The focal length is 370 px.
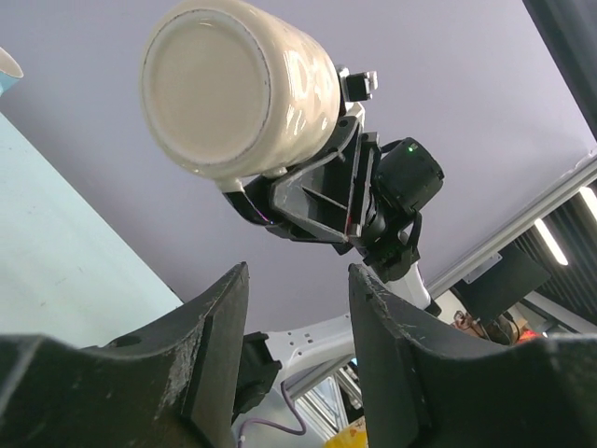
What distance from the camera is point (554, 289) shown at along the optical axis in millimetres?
4366

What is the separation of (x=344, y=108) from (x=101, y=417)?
1.047 ft

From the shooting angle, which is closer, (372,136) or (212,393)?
(212,393)

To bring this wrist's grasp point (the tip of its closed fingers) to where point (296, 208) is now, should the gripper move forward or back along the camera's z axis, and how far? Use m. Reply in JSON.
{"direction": "forward", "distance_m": 0.099}

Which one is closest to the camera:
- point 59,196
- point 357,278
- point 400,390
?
point 400,390

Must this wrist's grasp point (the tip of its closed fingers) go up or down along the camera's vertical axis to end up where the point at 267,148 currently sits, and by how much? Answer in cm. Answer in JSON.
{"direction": "up", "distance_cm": 5.4}

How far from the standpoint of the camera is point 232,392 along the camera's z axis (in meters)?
0.117

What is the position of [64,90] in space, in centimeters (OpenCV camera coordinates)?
(-45.8, -26.4, 69.7)

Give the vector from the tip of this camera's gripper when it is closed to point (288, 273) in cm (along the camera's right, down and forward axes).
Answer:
(-2.8, 8.9, 68.2)

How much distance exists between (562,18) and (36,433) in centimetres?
315.9

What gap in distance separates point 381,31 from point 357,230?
1.987 ft

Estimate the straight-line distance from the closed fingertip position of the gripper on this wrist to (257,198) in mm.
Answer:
91

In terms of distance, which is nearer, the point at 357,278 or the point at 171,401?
the point at 171,401

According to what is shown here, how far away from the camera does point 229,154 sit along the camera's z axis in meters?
0.174

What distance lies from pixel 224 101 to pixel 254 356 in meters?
0.406

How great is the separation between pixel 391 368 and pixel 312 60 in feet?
0.551

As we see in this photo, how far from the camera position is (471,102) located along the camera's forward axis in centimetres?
78.9

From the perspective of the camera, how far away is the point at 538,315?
4542mm

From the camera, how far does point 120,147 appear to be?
73.1cm

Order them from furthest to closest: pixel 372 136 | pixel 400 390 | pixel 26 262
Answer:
1. pixel 26 262
2. pixel 372 136
3. pixel 400 390

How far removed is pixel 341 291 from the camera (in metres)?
0.855

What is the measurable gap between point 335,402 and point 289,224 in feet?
3.368

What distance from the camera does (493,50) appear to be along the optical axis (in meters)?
0.769

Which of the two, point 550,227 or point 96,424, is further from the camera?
point 550,227

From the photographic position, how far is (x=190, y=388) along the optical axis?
0.075 metres

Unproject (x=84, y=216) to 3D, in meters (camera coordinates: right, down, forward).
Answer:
(-0.390, -0.019, 0.650)

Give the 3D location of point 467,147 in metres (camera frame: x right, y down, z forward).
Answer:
(0.372, -0.177, 0.812)
